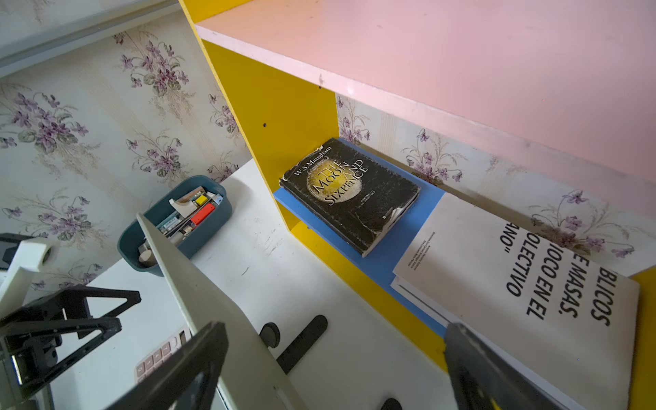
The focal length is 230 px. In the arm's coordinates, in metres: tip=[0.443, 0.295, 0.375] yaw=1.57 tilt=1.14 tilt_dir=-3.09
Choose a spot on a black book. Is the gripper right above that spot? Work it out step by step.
Black book: at (349, 191)
Spot straight below the gripper: (355, 385)
Gap right in the image: about 0.010 m (as if seen from straight overhead; perspective puts the point's pixel left of the landing spot)
Gap up in the image: about 0.252 m
Image right, in the arm's axes = (cos(yaw), sin(yaw)) = (cos(1.57), sin(1.57)) = (0.001, 1.000)
Image up, in the arm's axes = (-sin(yaw), cos(yaw)) = (-1.000, 0.001)
Move = gap right * image right + gap up * image up = 0.010 * (0.001, 1.000) + 0.252 * (-1.000, 0.001) = (-0.252, 0.010) m
New position = tip + move = (0.443, 0.295) + (-0.252, 0.010) = (0.191, 0.305) m
Length of the move = sqrt((-0.252)^2 + 0.010^2) = 0.252 m
Lined up (within 0.02 m)? 0.252 >= 0.02, so no
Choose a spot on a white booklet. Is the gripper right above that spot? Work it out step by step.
White booklet: at (525, 280)
Spot straight below the gripper: (355, 385)
Gap right in the image: about 0.210 m
Gap up in the image: about 0.086 m
Image right, in the arm's axes = (cos(yaw), sin(yaw)) = (cos(1.57), sin(1.57)) = (0.001, 1.000)
Image up, in the arm's axes = (-sin(yaw), cos(yaw)) = (-1.000, 0.001)
Move = gap right * image right + gap up * image up = 0.210 * (0.001, 1.000) + 0.086 * (-1.000, 0.001) = (-0.086, 0.210) m
New position = tip + move = (0.443, 0.295) + (-0.086, 0.210) = (0.357, 0.505) m
Length of the move = sqrt((-0.086)^2 + 0.210^2) = 0.227 m
Lined up (within 0.02 m)? 0.227 >= 0.02, so no
